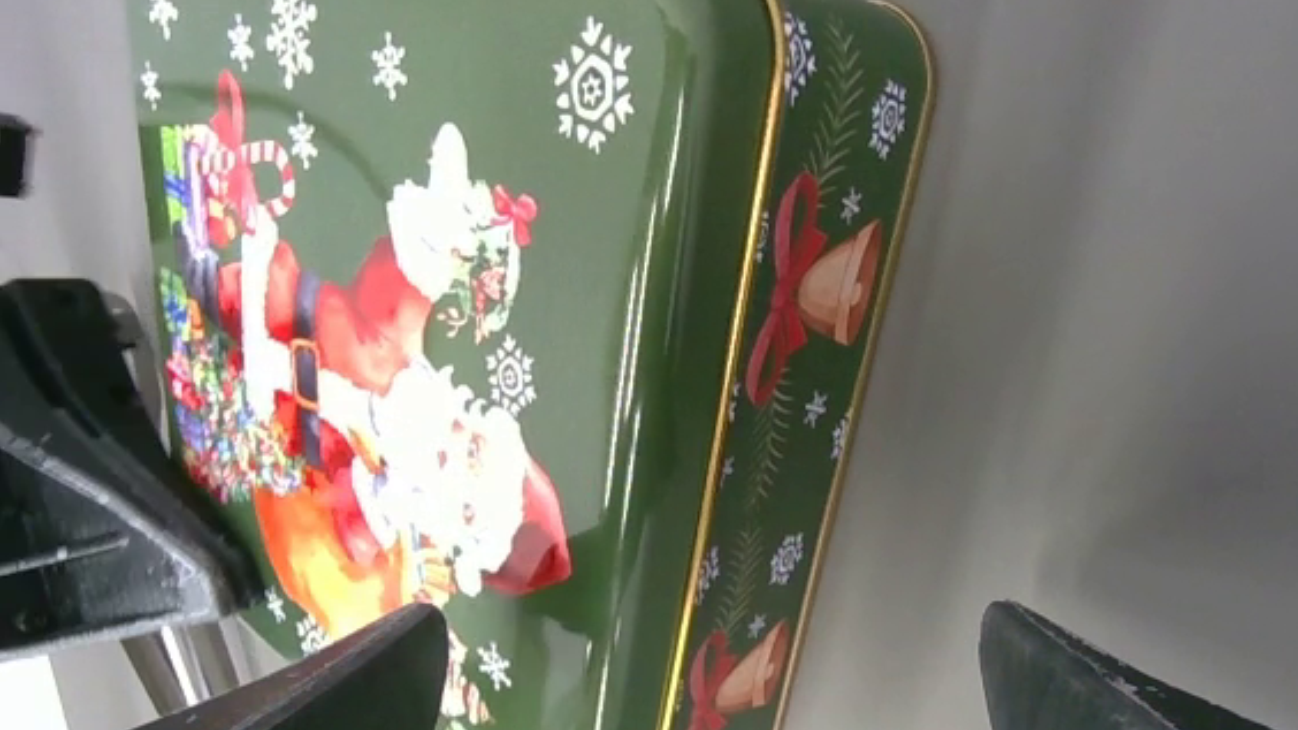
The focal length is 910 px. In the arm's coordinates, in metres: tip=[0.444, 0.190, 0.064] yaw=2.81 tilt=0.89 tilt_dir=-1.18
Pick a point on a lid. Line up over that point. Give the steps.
Lid: at (454, 171)
Where the gripper would land: (865, 551)
Error right in the image: about -0.035 m
Error up in the image: about 0.070 m
Image right, in the arm's axes = (cos(yaw), sin(yaw)) = (cos(2.81), sin(2.81)) = (-0.946, 0.326)
Image up, in the arm's axes = (-sin(yaw), cos(yaw)) = (-0.326, -0.946)
Move = error right * image right + error up * image up = -0.035 * (-0.946, 0.326) + 0.070 * (-0.326, -0.946) = (0.010, -0.078) m
Goal = tip + move = (0.444, 0.190) + (0.010, -0.078) = (0.454, 0.112) m
Length of the move = sqrt(0.010^2 + (-0.078)^2) = 0.079 m
Lined up to begin with (within 0.02 m)? 0.079 >= 0.02, so no
